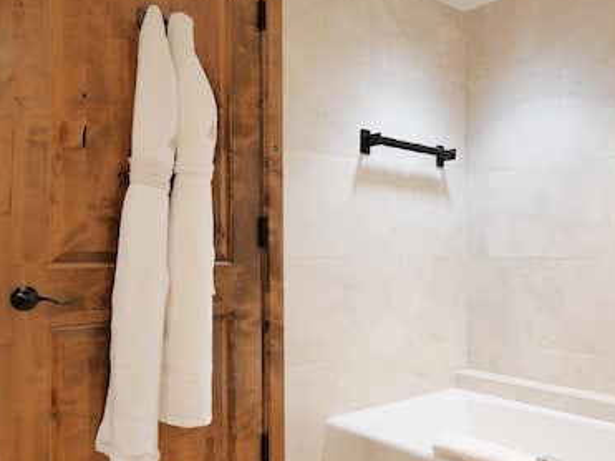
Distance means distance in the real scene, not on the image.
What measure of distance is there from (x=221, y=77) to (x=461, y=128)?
1.28 m

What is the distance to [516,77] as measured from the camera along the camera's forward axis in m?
2.62

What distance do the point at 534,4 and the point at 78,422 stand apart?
2424mm

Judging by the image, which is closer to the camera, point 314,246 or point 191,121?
point 191,121

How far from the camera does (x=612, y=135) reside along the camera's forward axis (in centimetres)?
222

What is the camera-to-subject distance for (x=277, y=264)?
2.20 m

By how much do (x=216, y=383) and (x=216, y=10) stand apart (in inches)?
50.7

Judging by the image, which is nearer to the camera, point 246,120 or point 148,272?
point 148,272

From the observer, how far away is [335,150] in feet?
7.79

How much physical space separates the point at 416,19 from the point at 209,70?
3.56 feet

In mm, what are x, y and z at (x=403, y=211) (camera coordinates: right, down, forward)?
(432, -84, 2584)

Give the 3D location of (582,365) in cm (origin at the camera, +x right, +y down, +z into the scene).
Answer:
(115, 56, 228)

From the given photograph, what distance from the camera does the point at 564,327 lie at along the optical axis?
236 cm

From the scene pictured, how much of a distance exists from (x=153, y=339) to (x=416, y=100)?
5.18ft

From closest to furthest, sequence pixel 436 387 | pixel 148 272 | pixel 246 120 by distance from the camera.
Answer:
pixel 148 272 → pixel 246 120 → pixel 436 387

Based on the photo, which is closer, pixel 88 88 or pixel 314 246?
pixel 88 88

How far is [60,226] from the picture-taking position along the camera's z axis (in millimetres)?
1805

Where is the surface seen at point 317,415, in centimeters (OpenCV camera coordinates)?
(4, 73, 228)

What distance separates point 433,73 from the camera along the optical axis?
2.73m

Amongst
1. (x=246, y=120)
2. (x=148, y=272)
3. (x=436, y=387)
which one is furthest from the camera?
(x=436, y=387)

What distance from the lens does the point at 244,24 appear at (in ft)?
7.18

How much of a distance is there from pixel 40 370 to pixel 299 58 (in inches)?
54.3

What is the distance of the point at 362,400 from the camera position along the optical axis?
2399 millimetres
